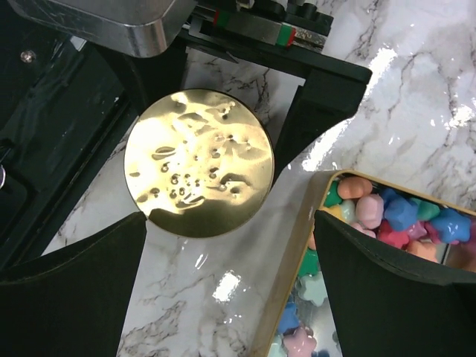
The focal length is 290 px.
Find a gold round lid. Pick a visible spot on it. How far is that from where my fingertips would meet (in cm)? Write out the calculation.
Where the fingertips would meet: pixel (228, 218), depth ≈ 14.9 cm
Gold round lid: pixel (198, 161), depth ≈ 15.7 cm
Forward = object depth - fingertip depth = 15.7 - 14.9 = 0.8 cm
Right of the fingertips ≈ -1.6 cm
Down from the fingertips ≈ -2.9 cm
Straight-line distance = sqrt(forward^2 + right^2 + down^2) = sqrt(0.8^2 + (-1.6)^2 + (-2.9)^2) = 3.4 cm
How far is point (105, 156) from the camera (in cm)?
23.0
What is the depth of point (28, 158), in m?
0.231
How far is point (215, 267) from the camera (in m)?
0.228
